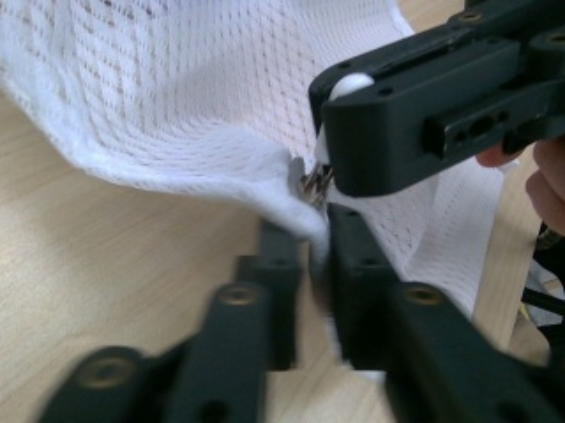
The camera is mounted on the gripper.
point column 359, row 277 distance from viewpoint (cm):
7
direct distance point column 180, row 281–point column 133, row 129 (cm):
5
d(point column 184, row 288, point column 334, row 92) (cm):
8
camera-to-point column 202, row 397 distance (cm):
5
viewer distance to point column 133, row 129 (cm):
13
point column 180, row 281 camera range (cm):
13
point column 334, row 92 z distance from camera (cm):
8
